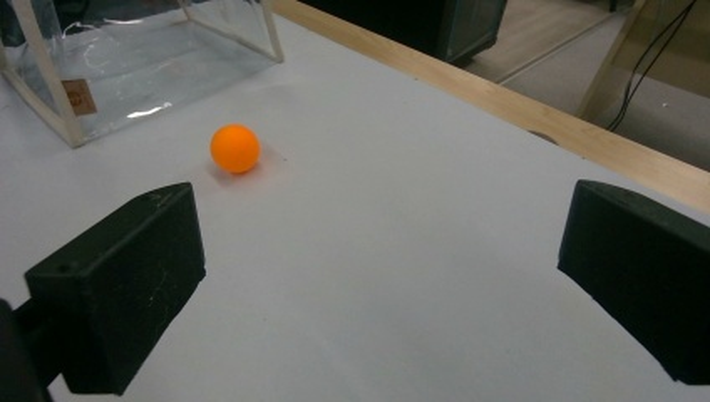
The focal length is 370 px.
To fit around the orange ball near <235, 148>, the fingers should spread 3.7 centimetres.
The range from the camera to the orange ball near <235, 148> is 29.2 centimetres.
